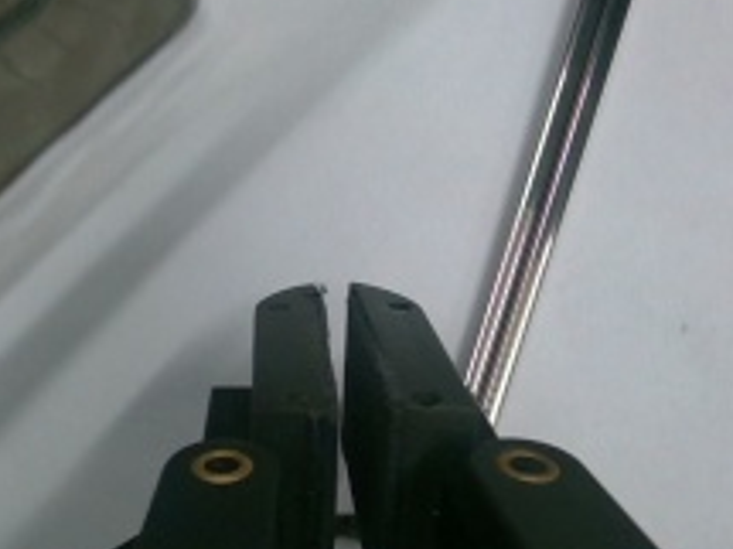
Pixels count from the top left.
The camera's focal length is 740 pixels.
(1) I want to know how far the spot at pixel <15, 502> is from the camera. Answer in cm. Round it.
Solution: 11 cm
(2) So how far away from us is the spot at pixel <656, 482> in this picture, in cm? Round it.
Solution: 12 cm
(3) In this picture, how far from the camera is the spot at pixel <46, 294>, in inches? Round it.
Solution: 5 in
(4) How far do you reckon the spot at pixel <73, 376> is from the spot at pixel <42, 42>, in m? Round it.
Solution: 0.05 m
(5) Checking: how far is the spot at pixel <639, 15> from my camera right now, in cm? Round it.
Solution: 16 cm
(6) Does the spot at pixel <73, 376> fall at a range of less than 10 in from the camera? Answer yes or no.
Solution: yes
